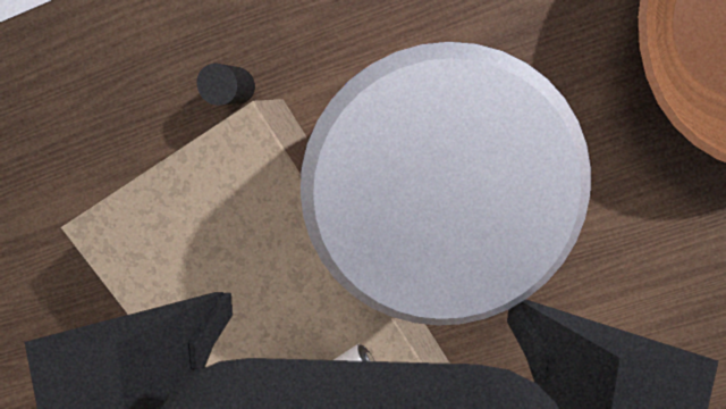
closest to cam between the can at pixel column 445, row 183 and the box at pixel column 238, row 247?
the can
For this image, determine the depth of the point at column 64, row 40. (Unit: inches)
around 8.6 inches
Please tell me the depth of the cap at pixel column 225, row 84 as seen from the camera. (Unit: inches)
around 7.5 inches
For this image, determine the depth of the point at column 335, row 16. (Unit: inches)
around 8.3 inches
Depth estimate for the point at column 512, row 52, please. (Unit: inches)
around 8.3 inches
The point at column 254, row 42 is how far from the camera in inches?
around 8.4 inches
